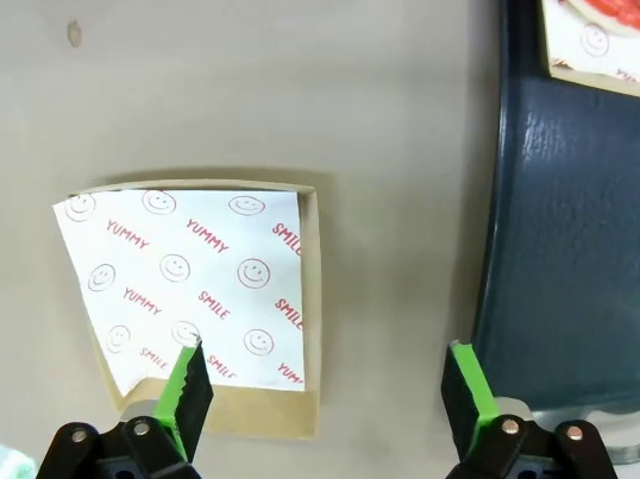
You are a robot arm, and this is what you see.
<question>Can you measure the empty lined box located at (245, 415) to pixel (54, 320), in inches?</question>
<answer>5.9 in</answer>
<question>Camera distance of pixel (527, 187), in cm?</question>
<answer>20.1 cm</answer>
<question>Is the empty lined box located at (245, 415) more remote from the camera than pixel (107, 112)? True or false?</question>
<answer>true</answer>
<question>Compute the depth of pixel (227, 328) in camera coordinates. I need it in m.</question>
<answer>0.245 m</answer>
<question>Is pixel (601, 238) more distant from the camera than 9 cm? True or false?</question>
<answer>true</answer>
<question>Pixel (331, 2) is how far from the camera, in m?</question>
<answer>0.188 m</answer>
